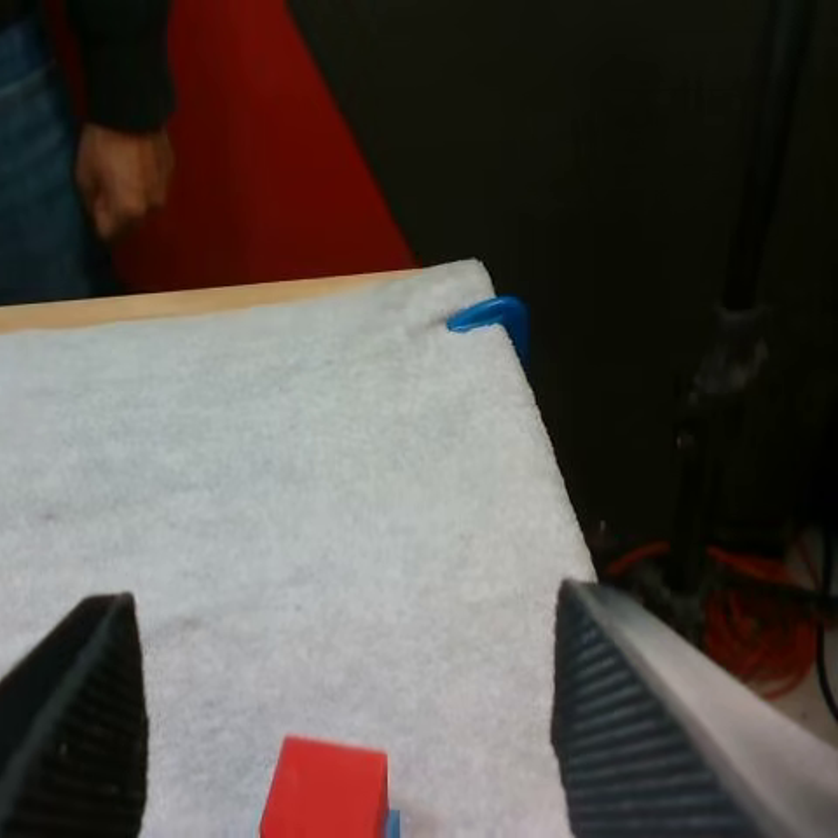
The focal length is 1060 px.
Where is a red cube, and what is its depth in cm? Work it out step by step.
Pixel: (323, 791)
Endpoints: (271, 786), (386, 786)
Span in pixels = 386 - 271 = 115 px
Physical span ~ 4.2 cm
Depth = focal length * physical span / span in pixels = 1060 * 4.2 / 115 = 38.7 cm
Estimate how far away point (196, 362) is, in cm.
72.1
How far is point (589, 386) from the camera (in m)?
1.208
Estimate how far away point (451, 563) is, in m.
0.567
